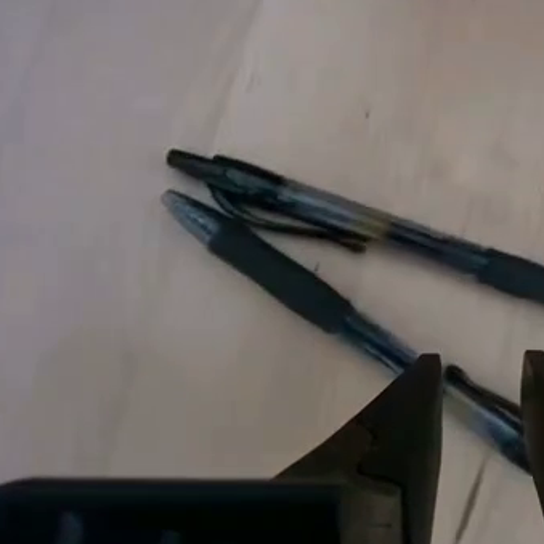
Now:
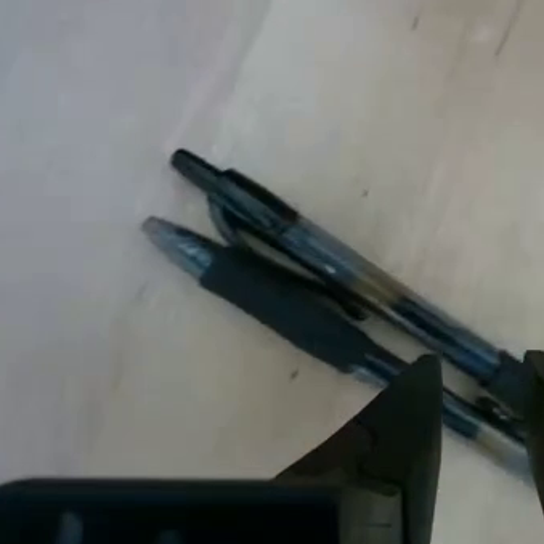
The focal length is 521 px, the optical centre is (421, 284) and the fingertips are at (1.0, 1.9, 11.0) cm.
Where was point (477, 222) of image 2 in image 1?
[460, 144]
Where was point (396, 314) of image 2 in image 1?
[389, 239]
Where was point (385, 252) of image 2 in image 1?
[385, 171]
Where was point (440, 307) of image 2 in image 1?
[428, 226]
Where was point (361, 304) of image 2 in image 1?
[356, 238]
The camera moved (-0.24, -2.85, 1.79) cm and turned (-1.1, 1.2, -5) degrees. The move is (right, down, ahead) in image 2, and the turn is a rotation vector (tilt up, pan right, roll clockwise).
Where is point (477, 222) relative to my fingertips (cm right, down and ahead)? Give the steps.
In image 1: (460, 144)
Lens distortion: small
Without the rotation = (460, 144) rotated by (1.1, -1.2, 5) degrees = (462, 137)
Disparity in y = 137 - 222 = -85 px
Pixels from centre = 137 - 284 = -147 px
Depth = (focal length * move down - pixels from centre * move ahead) / disparity = (521 * (-2.85) - (-147) * 1.79) / (-85) = (-1484.85 - (-263.13)) / (-85) = -1221.72 / (-85) = 14.4 cm
Right of the camera = (x - centre x) * depth / focal length = (477 - 421) * 14.4 / 521 = 1.5 cm
Down from the camera = (y - centre y) * depth / focal length = (222 - 284) * 14.4 / 521 = -1.7 cm
Offset = (right, down, depth) - fingertips = (1.5, -1.7, 14.4) - (1.0, 1.9, 11.0) = (0.5, -3.6, 3.4) cm
If I closed now, would that point be between the fingertips? no
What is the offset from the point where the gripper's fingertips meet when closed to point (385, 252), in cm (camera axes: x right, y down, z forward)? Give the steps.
In image 1: (385, 171)
Lens distortion: small
Without the rotation = (385, 171) rotated by (1.1, -1.2, 5) degrees = (384, 157)
Disparity in y = 157 - 252 = -95 px
Pixels from centre = 157 - 284 = -127 px
Depth = (focal length * move down - pixels from centre * move ahead) / disparity = (521 * (-2.85) - (-127) * 1.79) / (-95) = (-1484.85 - (-227.33)) / (-95) = -1257.52 / (-95) = 13.2 cm
Right of the camera = (x - centre x) * depth / focal length = (385 - 421) * 13.2 / 521 = -0.9 cm
Down from the camera = (y - centre y) * depth / focal length = (252 - 284) * 13.2 / 521 = -0.8 cm
Offset = (right, down, depth) - fingertips = (-0.9, -0.8, 13.2) - (1.0, 1.9, 11.0) = (-1.9, -2.7, 2.2) cm
If I closed now, would that point be between the fingertips? no
